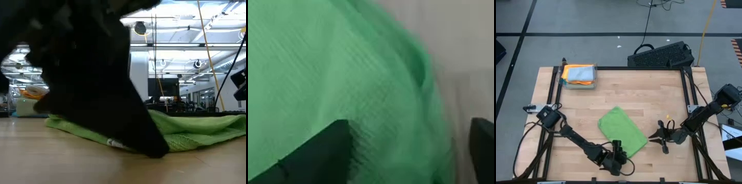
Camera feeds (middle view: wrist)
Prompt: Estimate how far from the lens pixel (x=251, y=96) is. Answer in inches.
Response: 5.1 in

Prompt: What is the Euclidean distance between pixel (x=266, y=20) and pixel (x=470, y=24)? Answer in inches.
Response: 3.2 in

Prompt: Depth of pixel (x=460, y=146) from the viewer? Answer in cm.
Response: 11.3 cm

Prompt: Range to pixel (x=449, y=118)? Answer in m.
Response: 0.117 m

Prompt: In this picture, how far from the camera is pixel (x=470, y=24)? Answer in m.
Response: 0.126 m

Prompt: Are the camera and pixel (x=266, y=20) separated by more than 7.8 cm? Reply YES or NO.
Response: YES

